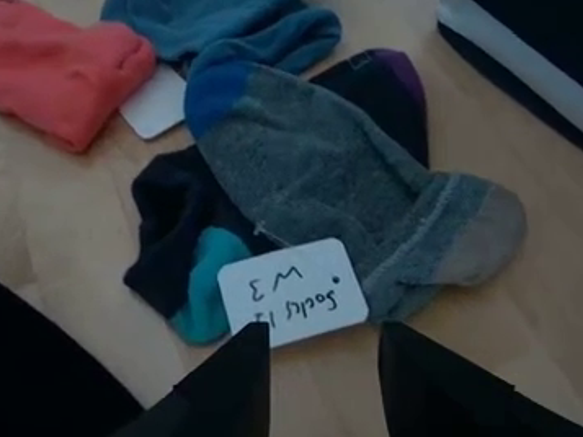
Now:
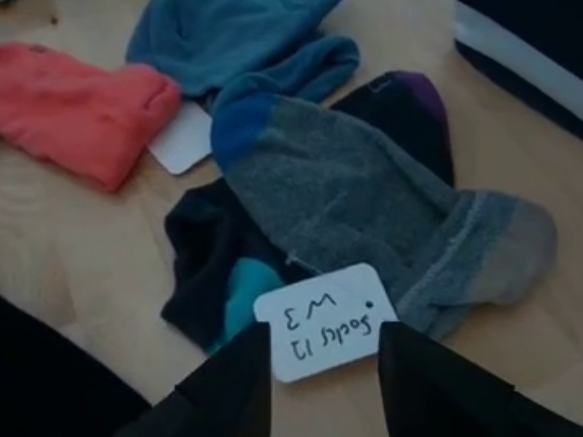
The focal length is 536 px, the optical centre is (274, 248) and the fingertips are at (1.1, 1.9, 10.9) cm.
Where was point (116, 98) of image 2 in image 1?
[89, 56]
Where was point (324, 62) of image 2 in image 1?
[305, 34]
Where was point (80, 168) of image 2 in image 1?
[47, 126]
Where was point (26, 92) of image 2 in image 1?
out of view
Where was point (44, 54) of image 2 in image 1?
[14, 5]
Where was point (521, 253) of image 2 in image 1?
[490, 237]
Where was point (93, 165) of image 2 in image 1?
[61, 124]
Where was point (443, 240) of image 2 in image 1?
[414, 220]
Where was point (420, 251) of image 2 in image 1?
[391, 229]
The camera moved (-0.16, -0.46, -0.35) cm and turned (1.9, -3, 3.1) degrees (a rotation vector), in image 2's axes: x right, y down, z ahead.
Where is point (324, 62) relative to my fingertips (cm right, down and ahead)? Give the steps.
Same point in image 1: (305, 34)
Lens distortion: small
With the camera's turn undone = (305, 34) rotated by (-1.9, 3, -3.1) degrees = (322, 51)
Shift in y = 51 - 62 = -11 px
Pixels from centre = 51 - 248 = -197 px
Depth = (focal length × move down - pixels from centre × move ahead) / shift = (536 × (-0.46) - (-197) × (-0.35)) / (-11) = (-246.56 - 68.95) / (-11) = -315.51 / (-11) = 28.7 cm
Right of the camera = (x - centre x) × depth / focal length = (324 - 274) × 28.7 / 536 = 2.7 cm
Down from the camera = (y - centre y) × depth / focal length = (62 - 248) × 28.7 / 536 = -10.0 cm
From the fingertips = (right, down, depth) - fingertips = (2.7, -10.0, 28.7) - (1.1, 1.9, 10.9) = (1.6, -11.9, 17.8) cm
Would the fingertips close on that exact spot? no
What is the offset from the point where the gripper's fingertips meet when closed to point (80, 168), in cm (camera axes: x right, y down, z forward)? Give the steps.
Same point in image 1: (47, 126)
Lens distortion: small, but the point shifts too little to triangulate reliably
Estimated depth ≈ 25.6 cm
Right of the camera = (x - centre x) × depth / focal length = (80 - 274) × 25.6 / 536 = -9.3 cm
Down from the camera = (y - centre y) × depth / focal length = (168 - 248) × 25.6 / 536 = -3.8 cm
From the fingertips = (right, down, depth) - fingertips = (-9.3, -3.8, 25.6) - (1.1, 1.9, 10.9) = (-10.4, -5.7, 14.7) cm
Would the fingertips close on that exact spot? no
